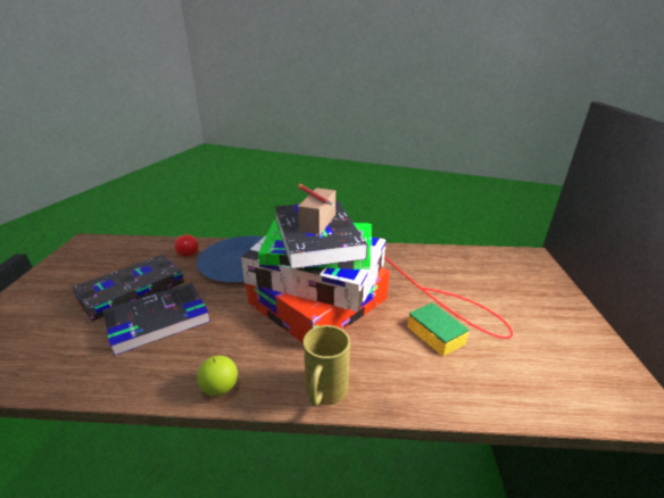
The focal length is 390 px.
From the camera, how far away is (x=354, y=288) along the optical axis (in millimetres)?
690

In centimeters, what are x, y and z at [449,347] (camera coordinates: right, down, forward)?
(21.9, 18.5, 71.6)

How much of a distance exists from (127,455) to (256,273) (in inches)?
42.45

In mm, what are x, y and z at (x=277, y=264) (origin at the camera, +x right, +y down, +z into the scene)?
(-103, 31, 731)

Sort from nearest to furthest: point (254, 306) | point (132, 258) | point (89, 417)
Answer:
point (89, 417) < point (254, 306) < point (132, 258)

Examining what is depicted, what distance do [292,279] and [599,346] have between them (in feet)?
1.999

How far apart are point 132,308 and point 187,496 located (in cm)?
81.7

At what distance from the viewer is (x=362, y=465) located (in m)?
1.333

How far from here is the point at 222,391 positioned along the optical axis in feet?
2.024

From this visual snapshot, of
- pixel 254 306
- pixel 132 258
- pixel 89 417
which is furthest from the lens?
pixel 132 258

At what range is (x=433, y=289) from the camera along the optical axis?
899 millimetres

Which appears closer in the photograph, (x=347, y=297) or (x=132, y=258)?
(x=347, y=297)

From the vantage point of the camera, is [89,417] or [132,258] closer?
[89,417]

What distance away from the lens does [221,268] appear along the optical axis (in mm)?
968

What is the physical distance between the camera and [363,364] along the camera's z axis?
0.702 m

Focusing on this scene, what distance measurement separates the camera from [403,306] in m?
0.850

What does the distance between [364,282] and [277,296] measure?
0.173 m

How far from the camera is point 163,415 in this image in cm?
60.6

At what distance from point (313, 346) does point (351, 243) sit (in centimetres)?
19.1

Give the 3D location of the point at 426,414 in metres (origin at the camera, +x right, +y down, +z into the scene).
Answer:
(0.152, 0.266, 0.612)

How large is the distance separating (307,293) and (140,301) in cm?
37.1

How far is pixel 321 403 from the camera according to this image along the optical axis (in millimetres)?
624
